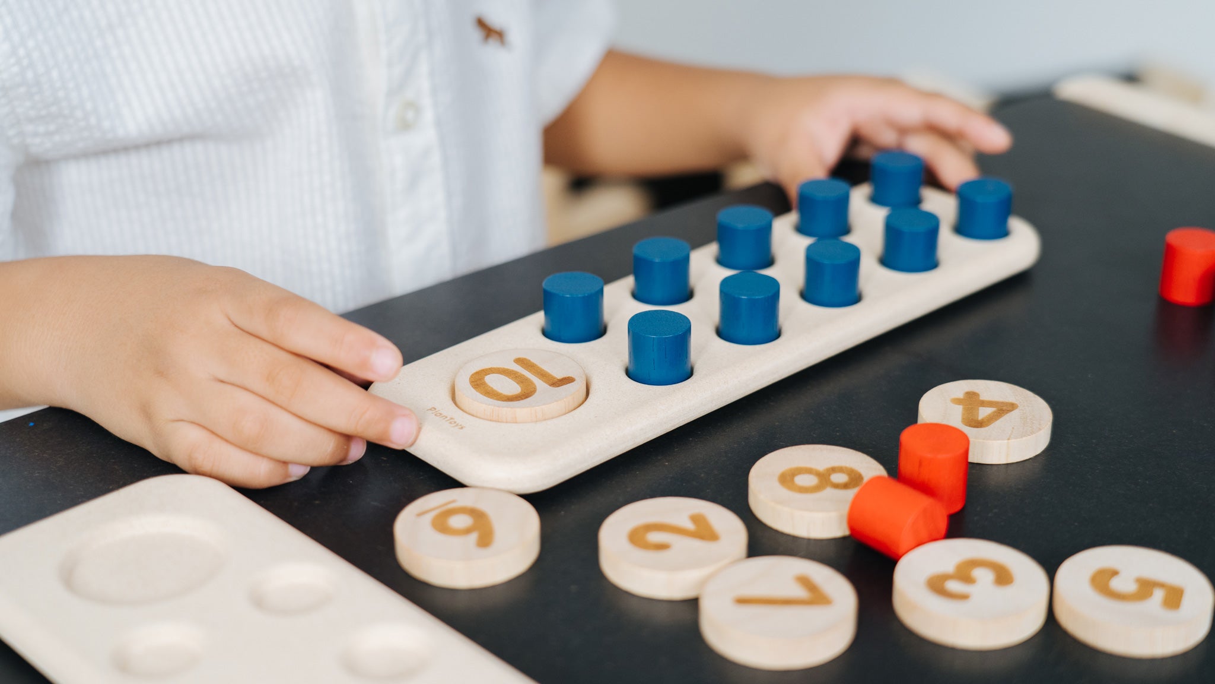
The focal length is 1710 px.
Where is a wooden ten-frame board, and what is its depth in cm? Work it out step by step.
Pixel: (711, 355)
Endpoints: (410, 448), (1031, 229)
Size in pixels = sqrt((1031 - 410)^2 + (448 - 229)^2) = 658 px
Real size: about 23.3 cm
Depth = focal length * real size / size in pixels = 1710 * 23.3 / 658 = 60.6 cm
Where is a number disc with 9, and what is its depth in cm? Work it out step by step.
Pixel: (467, 537)
Endpoints: (395, 541), (538, 533)
Size in pixels = sqrt((538 - 395)^2 + (541 - 533)^2) = 143 px
Real size: about 4.3 cm
Depth = focal length * real size / size in pixels = 1710 * 4.3 / 143 = 51.4 cm
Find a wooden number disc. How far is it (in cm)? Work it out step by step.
Pixel: (778, 613)
Endpoints: (700, 611), (855, 614)
Size in pixels = sqrt((855 - 700)^2 + (614 - 611)^2) = 155 px
Real size: about 4.4 cm
Depth = focal length * real size / size in pixels = 1710 * 4.4 / 155 = 48.5 cm
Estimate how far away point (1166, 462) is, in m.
0.559
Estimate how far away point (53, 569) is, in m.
0.499
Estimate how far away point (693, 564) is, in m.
0.500
